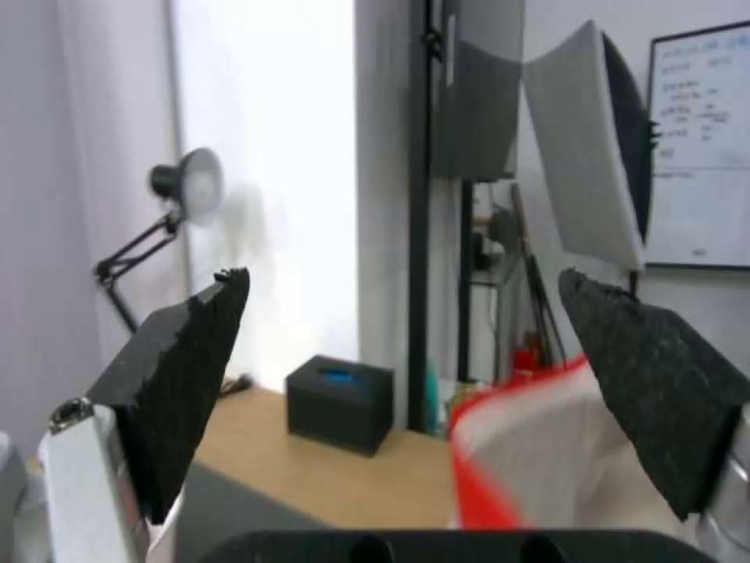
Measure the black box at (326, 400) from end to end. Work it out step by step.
Real size ≈ 22.2 cm
Edge pixels: (286, 390), (392, 416)
Size in pixels = sqrt((392 - 286)^2 + (416 - 390)^2) = 109 px
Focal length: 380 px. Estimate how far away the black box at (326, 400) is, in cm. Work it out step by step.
Depth = focal length * real size / size in pixels = 380 * 22.2 / 109 = 77.4 cm
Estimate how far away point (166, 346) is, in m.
0.086
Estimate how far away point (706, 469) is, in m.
0.077
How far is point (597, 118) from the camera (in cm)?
132.5
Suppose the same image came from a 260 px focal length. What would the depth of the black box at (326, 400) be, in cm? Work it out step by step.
Depth = focal length * real size / size in pixels = 260 * 22.2 / 109 = 53.0 cm
